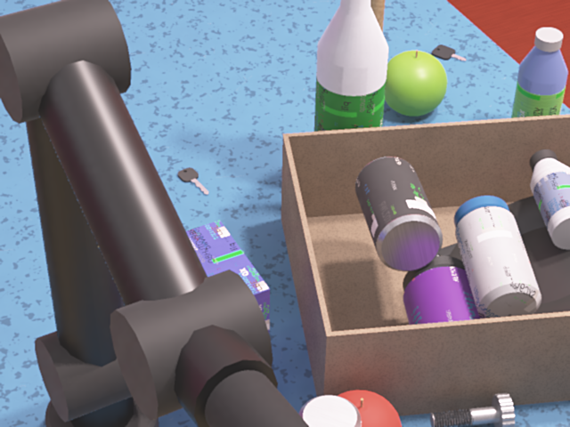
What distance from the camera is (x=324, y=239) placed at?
4.957 ft

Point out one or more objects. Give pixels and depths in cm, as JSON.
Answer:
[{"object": "jar", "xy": [495, 259], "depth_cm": 129.9}]

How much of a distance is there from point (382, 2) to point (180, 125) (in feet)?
1.010

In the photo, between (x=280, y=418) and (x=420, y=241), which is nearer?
(x=280, y=418)

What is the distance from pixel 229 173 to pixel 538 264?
38.5 centimetres

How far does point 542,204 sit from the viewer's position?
1.423m

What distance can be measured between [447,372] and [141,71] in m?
0.657

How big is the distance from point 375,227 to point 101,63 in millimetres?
418

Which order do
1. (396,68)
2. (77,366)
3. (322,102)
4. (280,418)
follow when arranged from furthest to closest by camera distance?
(396,68) → (322,102) → (77,366) → (280,418)

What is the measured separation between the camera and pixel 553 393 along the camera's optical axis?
1.334m

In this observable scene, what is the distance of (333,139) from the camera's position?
1470 millimetres

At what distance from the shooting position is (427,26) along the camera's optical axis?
1.841 meters

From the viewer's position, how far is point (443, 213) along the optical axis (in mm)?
1548

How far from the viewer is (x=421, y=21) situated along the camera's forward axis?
1.849 meters

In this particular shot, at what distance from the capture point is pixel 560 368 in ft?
4.302

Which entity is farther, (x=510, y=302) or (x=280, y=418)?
(x=510, y=302)

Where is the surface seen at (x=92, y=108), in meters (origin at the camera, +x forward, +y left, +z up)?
(0.985, 0.138, 0.076)

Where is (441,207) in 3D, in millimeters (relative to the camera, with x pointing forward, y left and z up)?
(1555, -177, 7)
